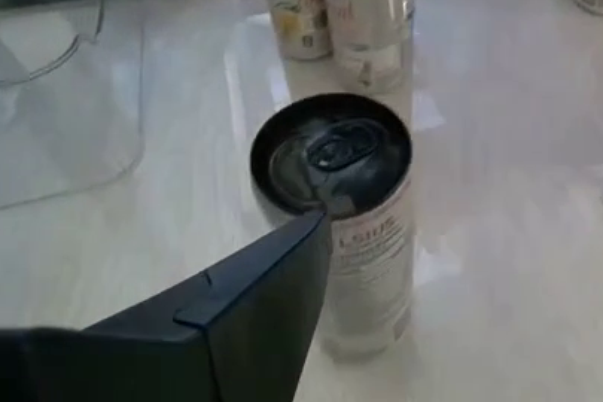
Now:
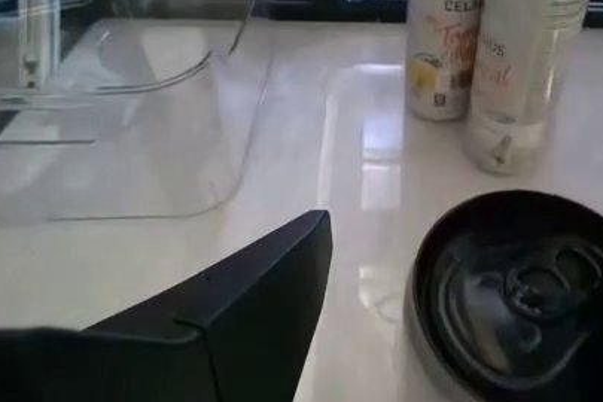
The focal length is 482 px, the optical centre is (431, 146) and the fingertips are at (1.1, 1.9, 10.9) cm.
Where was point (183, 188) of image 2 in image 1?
[90, 163]
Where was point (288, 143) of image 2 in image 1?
[180, 106]
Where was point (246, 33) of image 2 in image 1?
[109, 10]
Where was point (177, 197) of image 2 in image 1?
[85, 172]
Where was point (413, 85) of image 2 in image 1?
[281, 32]
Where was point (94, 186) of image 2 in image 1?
out of view
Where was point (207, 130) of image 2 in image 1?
[99, 107]
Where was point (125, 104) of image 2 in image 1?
[2, 98]
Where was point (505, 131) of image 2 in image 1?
[364, 58]
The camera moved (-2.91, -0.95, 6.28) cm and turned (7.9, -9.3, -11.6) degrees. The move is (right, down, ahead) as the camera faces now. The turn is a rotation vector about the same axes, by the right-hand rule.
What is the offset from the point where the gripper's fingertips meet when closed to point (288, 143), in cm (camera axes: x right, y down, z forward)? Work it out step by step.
Same point in image 1: (180, 106)
Lens distortion: small, but there's too little parallax to triangulate reliably
Depth by eye: about 35.1 cm
Right of the camera = (x - centre x) * depth / focal length = (288 - 431) * 35.1 / 482 = -10.4 cm
Down from the camera = (y - centre y) * depth / focal length = (143 - 146) * 35.1 / 482 = -0.2 cm
Offset = (right, down, depth) - fingertips = (-10.4, -0.2, 35.1) - (1.1, 1.9, 10.9) = (-11.5, -2.1, 24.2) cm
Between the fingers? no
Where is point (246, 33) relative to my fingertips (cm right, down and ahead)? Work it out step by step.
Same point in image 1: (109, 10)
Lens distortion: small
Without the rotation = (109, 10) rotated by (-7.9, 9.3, 11.6) degrees = (243, 40)
Shift in y = 40 - 33 = 7 px, too small to triangulate
Depth by eye: about 31.6 cm
Right of the camera = (x - centre x) * depth / focal length = (246 - 431) * 31.6 / 482 = -12.1 cm
Down from the camera = (y - centre y) * depth / focal length = (33 - 146) * 31.6 / 482 = -7.4 cm
Offset = (right, down, depth) - fingertips = (-12.1, -7.4, 31.6) - (1.1, 1.9, 10.9) = (-13.2, -9.3, 20.7) cm
Between the fingers? no
